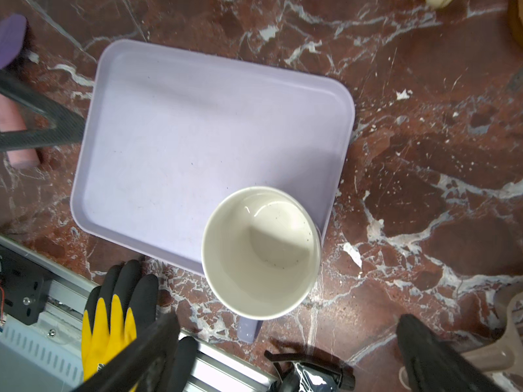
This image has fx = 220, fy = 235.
[INFO] measured fingertip distance to the white cup: 144 millimeters
